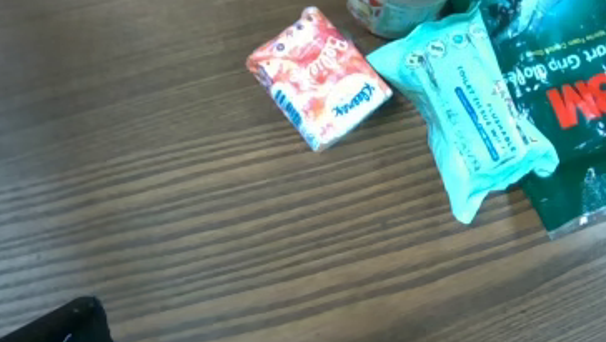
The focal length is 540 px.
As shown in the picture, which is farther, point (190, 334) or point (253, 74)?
point (253, 74)

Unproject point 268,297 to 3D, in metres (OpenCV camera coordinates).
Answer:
(-0.018, 0.071, 0.318)

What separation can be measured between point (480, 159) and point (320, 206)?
0.099m

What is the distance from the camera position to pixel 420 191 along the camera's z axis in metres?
0.335

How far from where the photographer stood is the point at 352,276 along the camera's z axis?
12.70 inches

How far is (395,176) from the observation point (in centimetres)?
33.6

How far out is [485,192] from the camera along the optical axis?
0.316 metres

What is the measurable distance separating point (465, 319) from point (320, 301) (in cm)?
8.8

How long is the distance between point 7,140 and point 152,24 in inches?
4.16

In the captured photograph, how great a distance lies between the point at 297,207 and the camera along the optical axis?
32.9 centimetres

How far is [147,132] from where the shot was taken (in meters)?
0.333

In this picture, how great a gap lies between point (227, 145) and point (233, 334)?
4.24 inches

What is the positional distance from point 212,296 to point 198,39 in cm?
15.7

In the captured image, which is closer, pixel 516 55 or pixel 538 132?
pixel 538 132

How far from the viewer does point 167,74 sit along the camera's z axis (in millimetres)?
341

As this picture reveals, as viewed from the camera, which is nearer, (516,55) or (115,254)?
(115,254)

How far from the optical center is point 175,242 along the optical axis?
0.321 metres

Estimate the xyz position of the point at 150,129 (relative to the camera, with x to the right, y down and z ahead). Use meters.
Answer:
(-0.089, -0.025, 0.333)

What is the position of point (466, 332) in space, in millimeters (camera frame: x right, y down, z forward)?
(98, 96, 319)

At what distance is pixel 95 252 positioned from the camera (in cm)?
31.8

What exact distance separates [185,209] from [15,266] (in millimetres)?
91
